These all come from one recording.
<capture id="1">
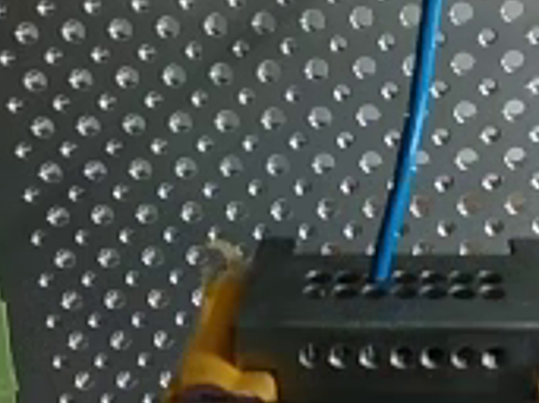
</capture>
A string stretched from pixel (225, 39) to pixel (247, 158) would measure 0.051m.
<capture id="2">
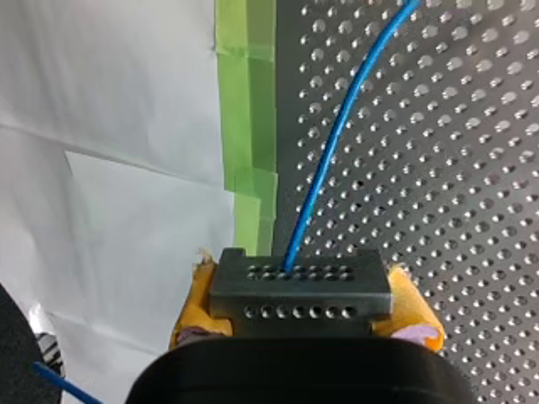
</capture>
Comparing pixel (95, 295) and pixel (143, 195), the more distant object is pixel (95, 295).
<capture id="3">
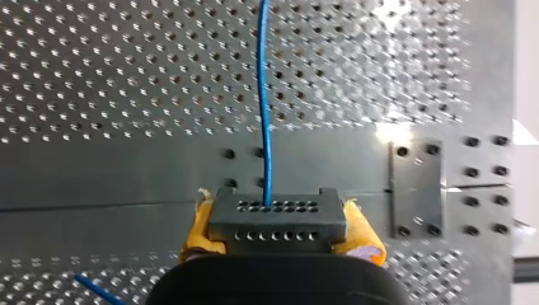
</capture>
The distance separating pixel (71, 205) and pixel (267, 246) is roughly 0.329m.
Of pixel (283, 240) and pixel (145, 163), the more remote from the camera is pixel (145, 163).
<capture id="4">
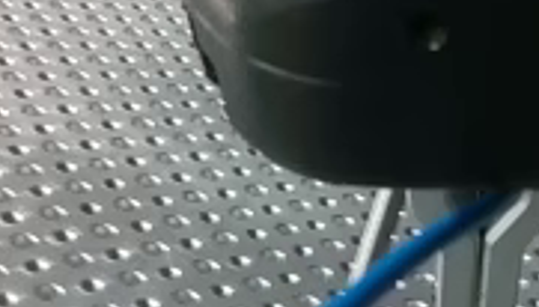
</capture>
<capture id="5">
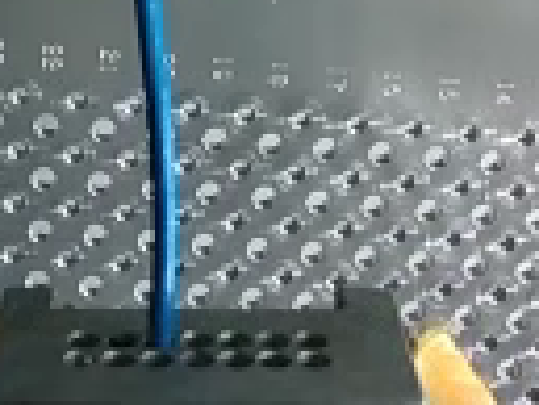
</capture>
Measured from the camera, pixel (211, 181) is 0.453m away.
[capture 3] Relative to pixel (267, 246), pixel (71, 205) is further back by 0.262m.
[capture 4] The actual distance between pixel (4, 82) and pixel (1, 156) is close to 0.059m.
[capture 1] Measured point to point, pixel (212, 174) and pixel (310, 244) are 0.051m apart.
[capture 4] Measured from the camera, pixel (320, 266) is 0.359m away.
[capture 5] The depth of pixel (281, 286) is 0.467m.
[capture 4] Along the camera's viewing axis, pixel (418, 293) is 0.356m out.
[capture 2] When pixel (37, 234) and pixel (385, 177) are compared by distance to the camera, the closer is pixel (385, 177).
